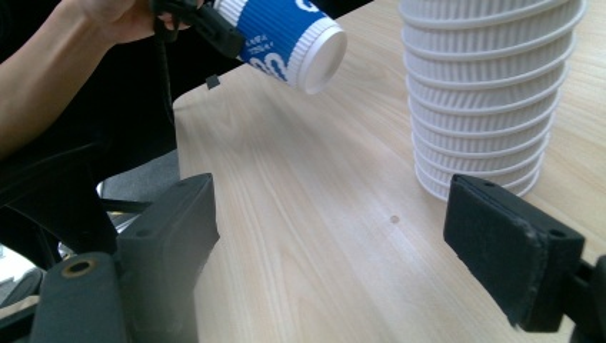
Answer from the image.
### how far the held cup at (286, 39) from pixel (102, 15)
184mm

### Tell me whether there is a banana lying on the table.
No, there is no banana on the table.

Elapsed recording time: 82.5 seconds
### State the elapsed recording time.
82.5 seconds

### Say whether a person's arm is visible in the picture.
Yes, a person's arm is visible.

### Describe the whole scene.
A light wood-grain tabletop fills most of the view, with a ribbed white object that looks like stacked cups standing on it at the upper right. At the upper left, a person's arm reaches in near a tilted blue and white cup. Dark gripper jaws frame the lower left and right of the picture.

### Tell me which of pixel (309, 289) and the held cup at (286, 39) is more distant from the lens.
the held cup at (286, 39)

